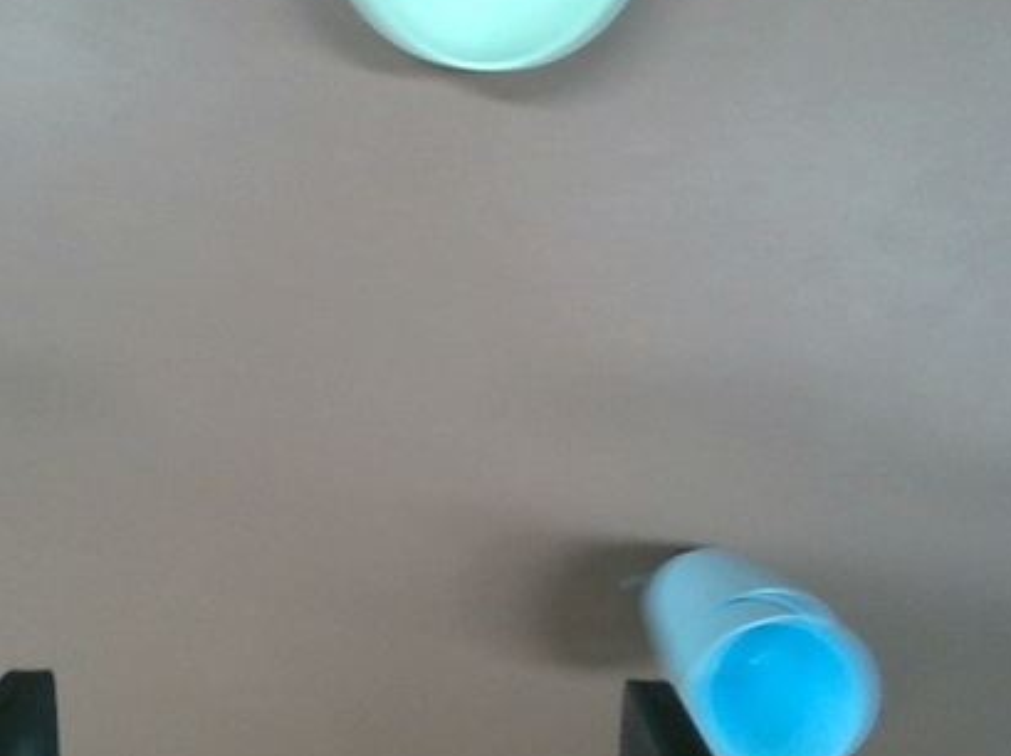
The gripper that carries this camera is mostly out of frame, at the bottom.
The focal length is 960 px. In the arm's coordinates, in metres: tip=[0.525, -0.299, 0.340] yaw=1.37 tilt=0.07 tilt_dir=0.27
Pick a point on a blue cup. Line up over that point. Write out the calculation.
Blue cup: pixel (779, 690)
Spot straight below the gripper: (360, 387)
Offset right in the picture ≈ 0.196 m
Offset up in the picture ≈ -0.138 m
Picture right, in the arm's axes = (cos(yaw), sin(yaw)) = (cos(1.37), sin(1.37)) = (0.199, 0.980)
Picture up, in the arm's axes = (-sin(yaw), cos(yaw)) = (-0.980, 0.199)
Move = offset right × picture right + offset up × picture up = 0.196 × (0.199, 0.980) + (-0.138) × (-0.980, 0.199) = (0.174, 0.165) m
Goal = tip + move = (0.525, -0.299) + (0.174, 0.165) = (0.699, -0.134) m
Distance to move = √(0.174² + 0.165²) = 0.240 m
Lined up to begin with (within 0.02 m)? 0.240 ≥ 0.02, so no
